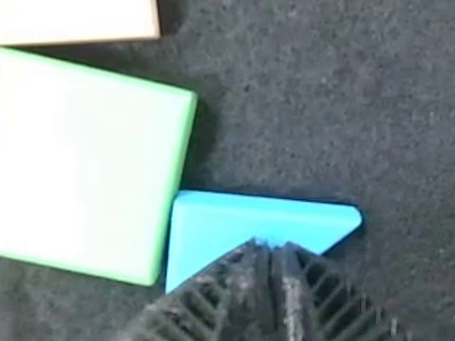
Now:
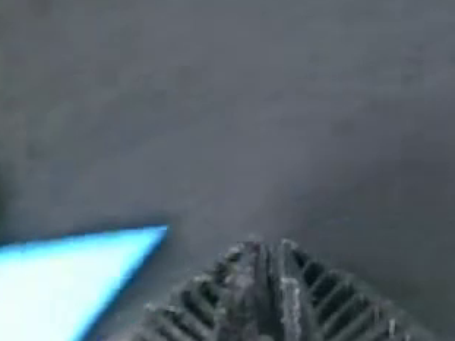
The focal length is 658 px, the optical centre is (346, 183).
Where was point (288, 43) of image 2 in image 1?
out of view
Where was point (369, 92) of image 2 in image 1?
out of view
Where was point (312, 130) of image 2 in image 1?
out of view
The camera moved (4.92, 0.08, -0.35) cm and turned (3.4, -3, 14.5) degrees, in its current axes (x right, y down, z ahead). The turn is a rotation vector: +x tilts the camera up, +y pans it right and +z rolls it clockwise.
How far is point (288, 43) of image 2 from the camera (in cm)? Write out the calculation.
Match in image 1: out of view, so can't triangulate
Estimated depth ≈ 13.2 cm
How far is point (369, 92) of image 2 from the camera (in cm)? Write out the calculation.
Match in image 1: out of view, so can't triangulate
Estimated depth ≈ 13.3 cm
